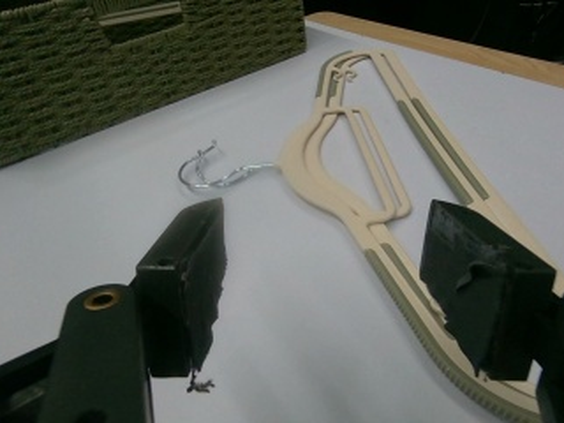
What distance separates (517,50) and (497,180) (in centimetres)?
159.9

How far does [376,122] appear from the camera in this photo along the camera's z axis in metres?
0.34

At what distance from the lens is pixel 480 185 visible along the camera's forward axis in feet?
0.85

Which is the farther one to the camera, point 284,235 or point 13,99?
point 13,99

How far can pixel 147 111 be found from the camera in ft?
1.35

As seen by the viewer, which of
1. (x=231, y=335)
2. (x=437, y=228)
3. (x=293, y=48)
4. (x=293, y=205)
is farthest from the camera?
(x=293, y=48)

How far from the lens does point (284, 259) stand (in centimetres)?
23.7

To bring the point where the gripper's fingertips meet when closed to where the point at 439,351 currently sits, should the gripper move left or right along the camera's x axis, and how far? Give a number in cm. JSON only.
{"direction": "right", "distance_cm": 6.3}

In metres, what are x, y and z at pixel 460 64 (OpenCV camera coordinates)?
(0.191, -0.157, 0.404)

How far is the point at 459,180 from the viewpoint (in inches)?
10.42

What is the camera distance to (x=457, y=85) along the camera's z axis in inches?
14.66

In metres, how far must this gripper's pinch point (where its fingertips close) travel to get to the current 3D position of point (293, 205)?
0.16

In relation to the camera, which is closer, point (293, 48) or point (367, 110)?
point (367, 110)

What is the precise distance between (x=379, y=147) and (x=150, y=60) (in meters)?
0.25

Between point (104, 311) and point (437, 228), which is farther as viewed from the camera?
point (437, 228)

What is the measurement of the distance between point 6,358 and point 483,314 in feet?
0.80

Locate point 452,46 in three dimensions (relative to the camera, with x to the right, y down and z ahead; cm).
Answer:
(22.1, -21.4, 49.2)

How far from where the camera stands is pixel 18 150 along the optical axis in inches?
14.20

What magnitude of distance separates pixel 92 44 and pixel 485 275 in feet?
1.28

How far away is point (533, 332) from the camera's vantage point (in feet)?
0.23

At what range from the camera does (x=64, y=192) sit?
32.2 centimetres

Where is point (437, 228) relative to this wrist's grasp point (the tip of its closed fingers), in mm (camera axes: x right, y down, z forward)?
(28, -2, -18)

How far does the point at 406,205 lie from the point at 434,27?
1.39m

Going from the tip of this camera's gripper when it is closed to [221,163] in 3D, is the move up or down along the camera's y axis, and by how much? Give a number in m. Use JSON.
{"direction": "up", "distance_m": 0.047}

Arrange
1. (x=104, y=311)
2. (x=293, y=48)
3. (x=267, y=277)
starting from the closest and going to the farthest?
(x=104, y=311) < (x=267, y=277) < (x=293, y=48)

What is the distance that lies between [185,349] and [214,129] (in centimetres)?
31.7

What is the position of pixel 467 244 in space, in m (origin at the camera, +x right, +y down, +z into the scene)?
(0.040, 0.007, 0.081)
